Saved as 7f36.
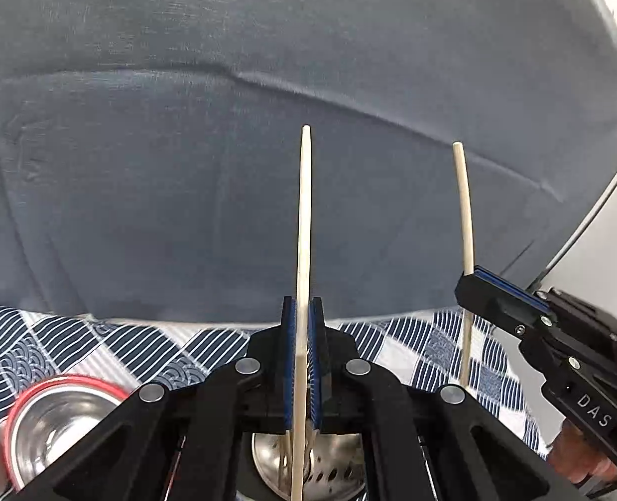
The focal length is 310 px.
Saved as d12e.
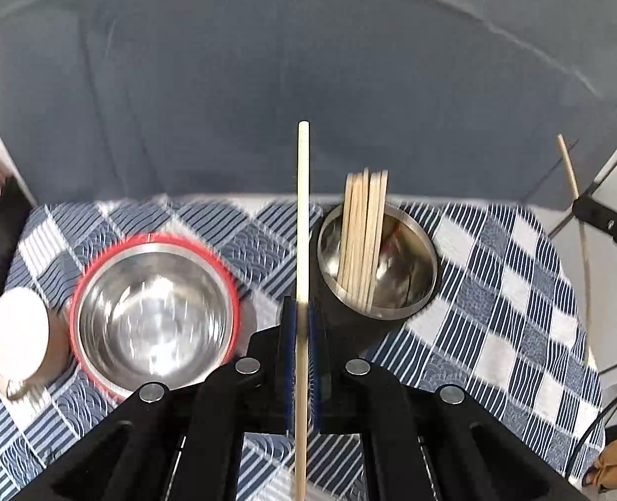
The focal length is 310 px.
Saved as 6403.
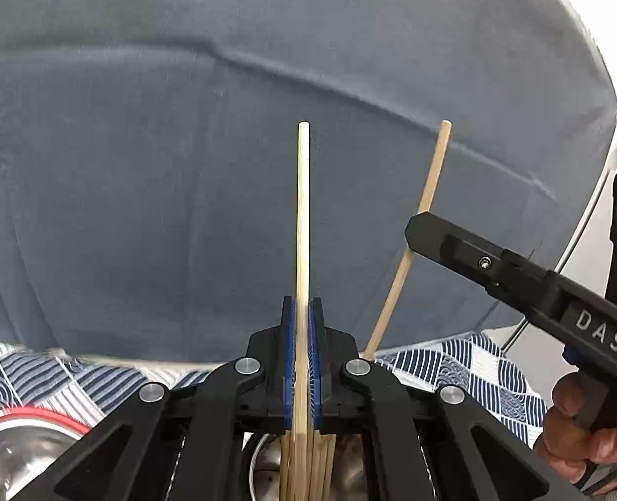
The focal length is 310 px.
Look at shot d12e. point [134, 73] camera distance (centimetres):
22.9
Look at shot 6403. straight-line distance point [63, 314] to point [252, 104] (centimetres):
26.1
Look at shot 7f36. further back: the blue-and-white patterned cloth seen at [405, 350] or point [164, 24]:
blue-and-white patterned cloth seen at [405, 350]
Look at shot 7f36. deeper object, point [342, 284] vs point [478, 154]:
point [342, 284]
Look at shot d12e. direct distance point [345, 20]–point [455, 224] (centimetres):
38.0
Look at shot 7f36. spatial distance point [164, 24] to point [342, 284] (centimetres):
33.9
